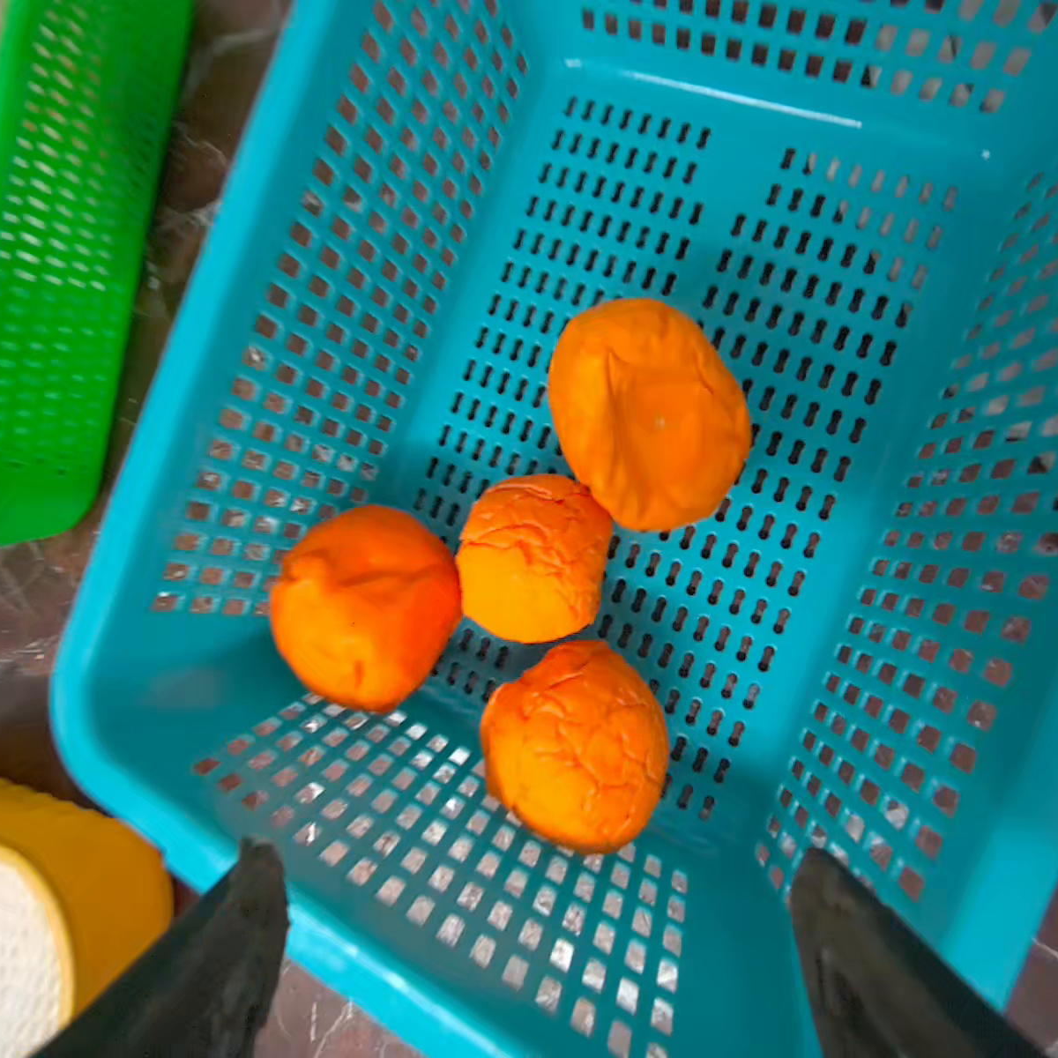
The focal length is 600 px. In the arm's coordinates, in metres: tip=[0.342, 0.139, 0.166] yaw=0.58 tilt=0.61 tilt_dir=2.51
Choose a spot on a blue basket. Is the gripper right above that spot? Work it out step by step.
Blue basket: at (978, 218)
Going straight down, the gripper lands at: (611, 733)
Offset right in the picture ≈ 0.134 m
Offset up in the picture ≈ 0.176 m
Picture right, in the arm's axes = (cos(yaw), sin(yaw)) = (cos(0.58), sin(0.58)) = (0.836, 0.548)
Picture up, in the arm's axes = (-sin(yaw), cos(yaw)) = (-0.548, 0.836)
Move = offset right * picture right + offset up * picture up = 0.134 * (0.836, 0.548) + 0.176 * (-0.548, 0.836) = (0.016, 0.221) m
New position = tip + move = (0.342, 0.139) + (0.016, 0.221) = (0.358, 0.360) m
Length of the move = sqrt(0.016^2 + 0.221^2) = 0.222 m
Lined up (within 0.02 m)? 0.222 >= 0.02, so no
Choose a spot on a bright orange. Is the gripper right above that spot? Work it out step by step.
Bright orange: at (367, 589)
Going straight down, the gripper lands at: (611, 733)
Offset right in the picture ≈ -0.083 m
Offset up in the picture ≈ 0.043 m
Picture right, in the arm's axes = (cos(yaw), sin(yaw)) = (cos(0.58), sin(0.58)) = (0.836, 0.548)
Picture up, in the arm's axes = (-sin(yaw), cos(yaw)) = (-0.548, 0.836)
Move = offset right * picture right + offset up * picture up = -0.083 * (0.836, 0.548) + 0.043 * (-0.548, 0.836) = (-0.093, -0.010) m
New position = tip + move = (0.342, 0.139) + (-0.093, -0.010) = (0.249, 0.129) m
Length of the move = sqrt((-0.093)^2 + (-0.010)^2) = 0.094 m
Lined up (within 0.02 m)? 0.094 >= 0.02, so no
